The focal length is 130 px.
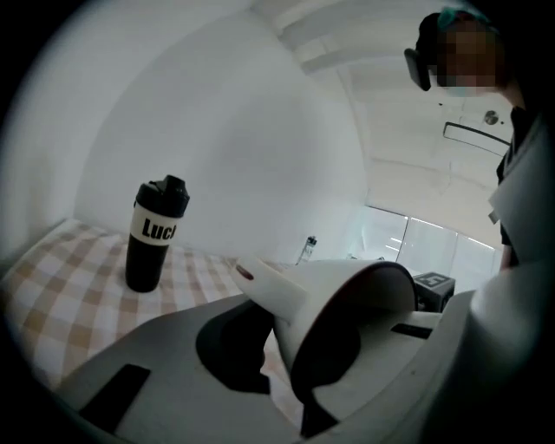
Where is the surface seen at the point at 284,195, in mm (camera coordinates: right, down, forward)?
(35, -141, 715)

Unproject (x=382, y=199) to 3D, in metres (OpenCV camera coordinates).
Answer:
(2.260, -0.469, 2.344)

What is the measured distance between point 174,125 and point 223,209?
1.126 ft

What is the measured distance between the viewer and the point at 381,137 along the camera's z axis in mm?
1861

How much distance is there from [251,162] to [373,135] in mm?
2812

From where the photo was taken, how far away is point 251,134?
0.476m

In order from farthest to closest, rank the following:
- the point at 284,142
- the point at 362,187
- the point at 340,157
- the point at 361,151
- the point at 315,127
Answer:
the point at 362,187
the point at 361,151
the point at 340,157
the point at 315,127
the point at 284,142

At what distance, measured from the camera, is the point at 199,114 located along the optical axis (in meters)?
0.322

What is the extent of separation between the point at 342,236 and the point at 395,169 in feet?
6.878

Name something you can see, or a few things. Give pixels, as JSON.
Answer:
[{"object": "cup", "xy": [347, 303]}]

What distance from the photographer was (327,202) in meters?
1.130

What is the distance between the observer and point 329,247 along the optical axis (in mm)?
1524

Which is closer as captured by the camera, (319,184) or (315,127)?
(315,127)

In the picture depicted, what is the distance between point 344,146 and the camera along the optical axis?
113.3 cm

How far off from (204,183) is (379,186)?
322.1 centimetres

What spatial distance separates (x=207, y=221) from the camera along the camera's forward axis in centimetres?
46.2

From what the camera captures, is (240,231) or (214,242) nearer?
(214,242)

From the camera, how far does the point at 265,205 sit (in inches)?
25.40
